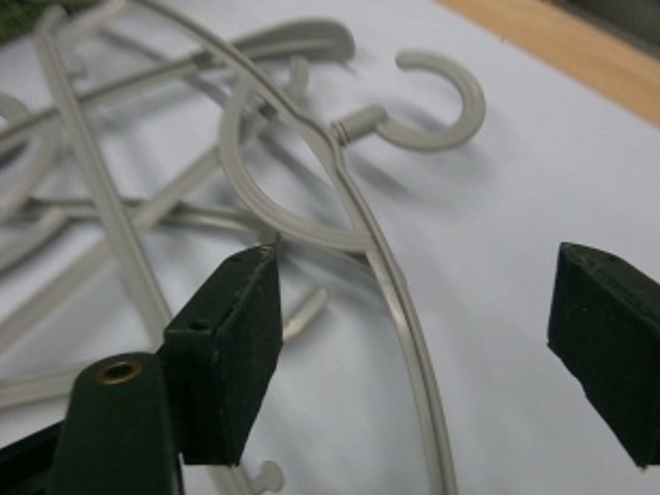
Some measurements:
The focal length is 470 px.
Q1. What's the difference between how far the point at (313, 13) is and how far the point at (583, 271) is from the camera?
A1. 240mm farther.

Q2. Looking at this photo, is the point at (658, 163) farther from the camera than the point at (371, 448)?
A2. yes

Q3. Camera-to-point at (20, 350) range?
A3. The depth is 207mm.

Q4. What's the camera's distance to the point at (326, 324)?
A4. That's 208mm.

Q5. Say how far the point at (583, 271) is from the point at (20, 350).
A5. Somewhere around 219mm.

